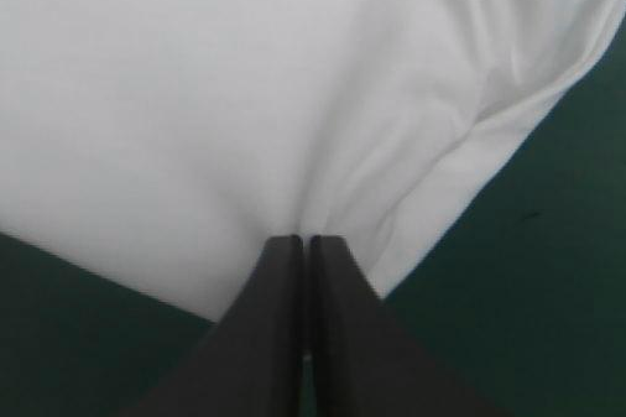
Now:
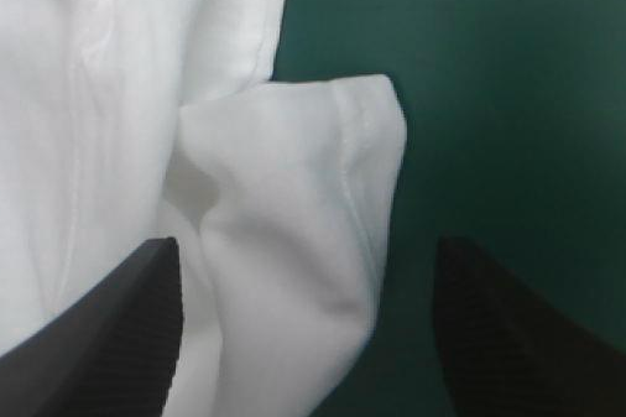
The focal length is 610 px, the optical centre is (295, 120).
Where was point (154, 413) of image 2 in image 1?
on the gripper
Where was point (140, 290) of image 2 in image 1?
on the gripper
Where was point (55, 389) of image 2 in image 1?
on the gripper
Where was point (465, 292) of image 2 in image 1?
on the gripper
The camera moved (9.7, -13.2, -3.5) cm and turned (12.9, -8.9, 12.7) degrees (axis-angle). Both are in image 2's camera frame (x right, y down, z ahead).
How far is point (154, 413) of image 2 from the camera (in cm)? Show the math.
Same point in image 1: it moves with the camera, so can't triangulate
Depth by eye ~ 10.5 cm
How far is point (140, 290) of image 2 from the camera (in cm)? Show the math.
Same point in image 1: it moves with the camera, so can't triangulate
Depth by eye ~ 9.7 cm
